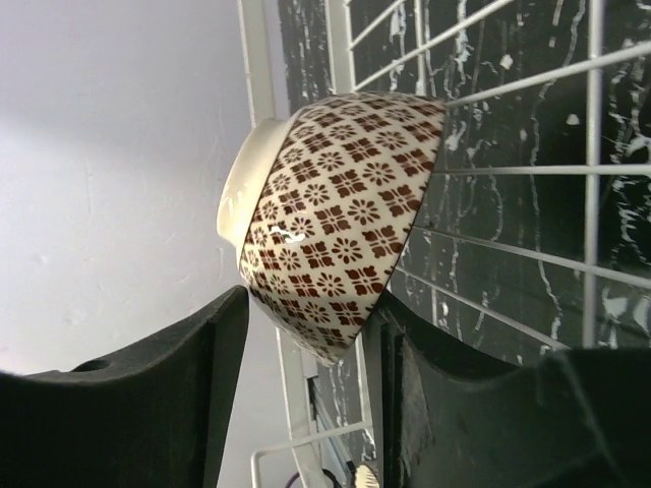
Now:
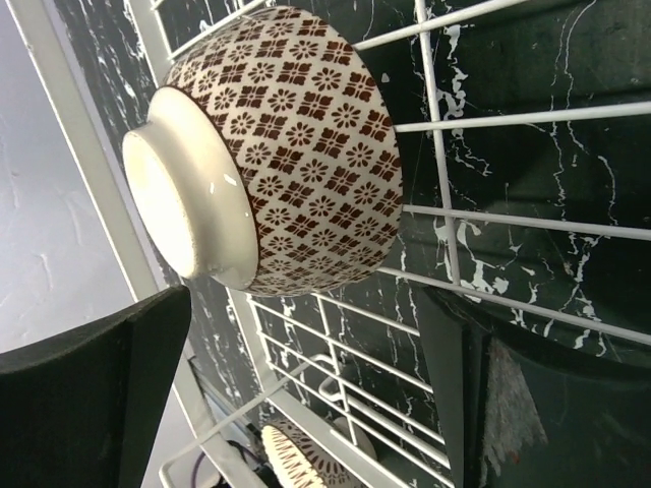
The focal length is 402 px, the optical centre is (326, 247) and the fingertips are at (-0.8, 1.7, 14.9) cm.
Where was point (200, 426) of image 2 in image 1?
[297, 430]
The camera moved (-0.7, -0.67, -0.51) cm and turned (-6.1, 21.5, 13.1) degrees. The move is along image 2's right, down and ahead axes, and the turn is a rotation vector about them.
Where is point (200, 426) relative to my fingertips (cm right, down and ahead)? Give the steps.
Match in image 1: (297, 430)
Lens distortion: too large to triangulate
Depth ~ 26.8 cm
Right of the camera ~ -8.5 cm
Down from the camera ~ 12.1 cm
From the fingertips = (right, down, depth) - fingertips = (-8.5, 12.1, 26.8) - (-0.8, 1.7, 14.9) = (-7.7, 10.4, 11.9) cm
Between the fingers? no
